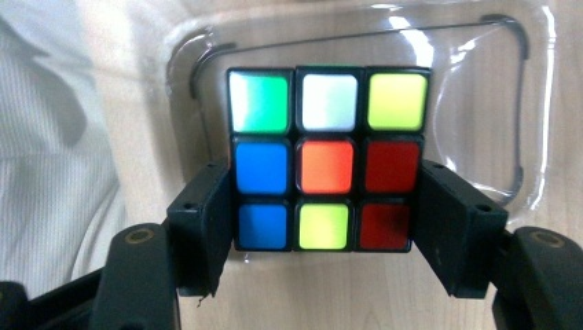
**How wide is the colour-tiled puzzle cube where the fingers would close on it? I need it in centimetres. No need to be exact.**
6 centimetres.

